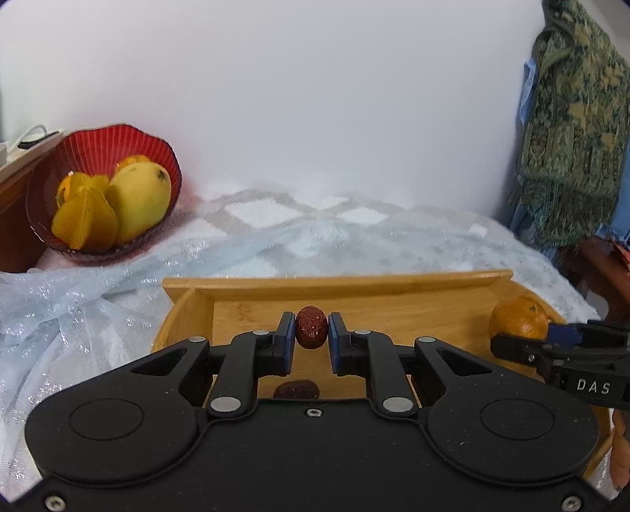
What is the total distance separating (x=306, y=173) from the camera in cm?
51.8

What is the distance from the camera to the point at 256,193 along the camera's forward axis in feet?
1.615

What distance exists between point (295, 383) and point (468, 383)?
0.129 m

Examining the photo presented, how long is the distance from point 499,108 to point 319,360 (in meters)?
0.642

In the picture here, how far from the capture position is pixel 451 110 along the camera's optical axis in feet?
1.625

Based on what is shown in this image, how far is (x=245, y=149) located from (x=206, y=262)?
260 mm

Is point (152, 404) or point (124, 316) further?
point (124, 316)

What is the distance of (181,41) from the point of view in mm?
337

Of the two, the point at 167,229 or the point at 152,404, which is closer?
the point at 152,404

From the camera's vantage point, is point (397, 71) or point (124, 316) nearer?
point (124, 316)

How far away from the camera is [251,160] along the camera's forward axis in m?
0.481

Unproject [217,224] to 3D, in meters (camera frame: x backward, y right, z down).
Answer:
(-0.373, -0.126, -0.032)

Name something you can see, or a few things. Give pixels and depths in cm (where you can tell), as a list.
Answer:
- red bowl (95, 144): 32.6 cm
- small red-brown date (311, 327): 14.2 cm
- patterned green fabric (575, 118)
- mango (140, 201): 27.4 cm
- starfruit (85, 225): 22.9 cm
- wooden tray (354, 284): 26.0 cm

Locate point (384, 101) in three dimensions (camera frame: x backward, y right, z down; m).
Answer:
(-0.467, 0.125, -0.261)

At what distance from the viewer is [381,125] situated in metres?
0.492

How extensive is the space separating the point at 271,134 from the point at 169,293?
338mm

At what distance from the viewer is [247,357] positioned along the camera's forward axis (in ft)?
0.277

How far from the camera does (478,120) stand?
0.515 m
